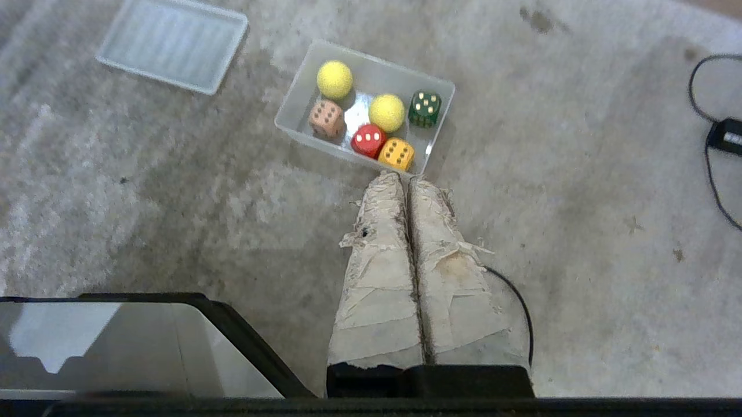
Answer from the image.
Query: how wide the tennis ball seen at (333, 76) is?
Result: approx. 6.2 cm
Query: Q: distance between the dark green die seen at (426, 100) and the red die seen at (369, 138)?
Result: approx. 11.8 cm
Query: Distance of the red die seen at (369, 138) from the lens?
Result: approx. 62.1 cm
Query: Determine whether the red die seen at (369, 138) is narrower than 2.5 cm.
Result: no
